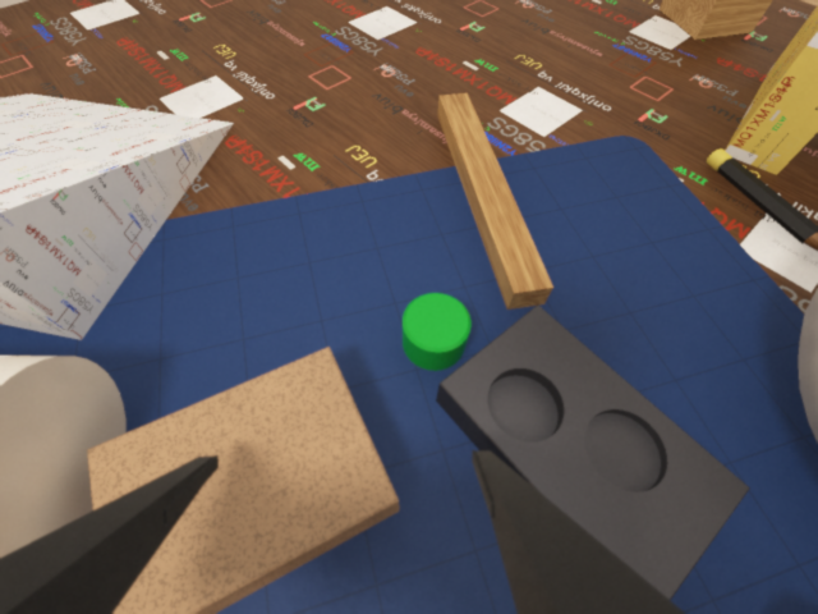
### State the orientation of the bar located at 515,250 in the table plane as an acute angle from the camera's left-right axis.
80 deg

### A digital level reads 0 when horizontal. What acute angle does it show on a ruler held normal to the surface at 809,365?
21 deg

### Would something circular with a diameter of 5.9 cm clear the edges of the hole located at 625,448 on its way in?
no

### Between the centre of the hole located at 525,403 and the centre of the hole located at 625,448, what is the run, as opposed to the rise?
3.8 cm

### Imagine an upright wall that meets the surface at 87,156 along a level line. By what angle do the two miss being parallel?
67 deg

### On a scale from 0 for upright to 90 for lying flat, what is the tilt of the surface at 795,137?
0 deg

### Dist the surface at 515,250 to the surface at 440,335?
6.8 cm

